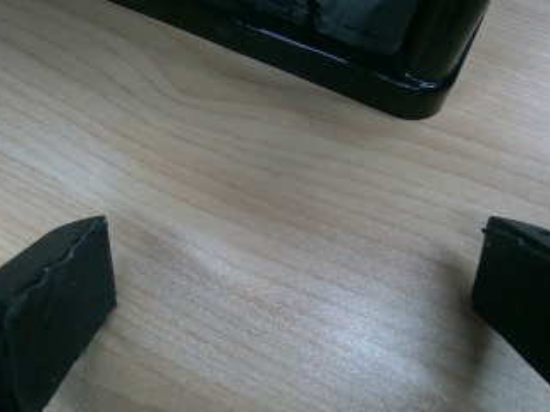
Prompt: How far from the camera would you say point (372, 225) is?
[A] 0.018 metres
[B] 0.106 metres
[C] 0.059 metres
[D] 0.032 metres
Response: B

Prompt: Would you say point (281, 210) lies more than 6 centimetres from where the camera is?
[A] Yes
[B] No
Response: A

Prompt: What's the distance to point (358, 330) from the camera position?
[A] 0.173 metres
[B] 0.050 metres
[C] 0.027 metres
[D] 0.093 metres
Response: D

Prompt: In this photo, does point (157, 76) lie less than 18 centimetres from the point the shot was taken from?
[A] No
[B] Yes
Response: B

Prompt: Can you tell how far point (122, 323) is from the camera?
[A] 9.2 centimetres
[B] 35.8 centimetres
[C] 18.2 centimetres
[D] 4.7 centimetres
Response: A

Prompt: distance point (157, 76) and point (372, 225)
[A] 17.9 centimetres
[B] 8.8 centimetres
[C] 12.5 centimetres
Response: B

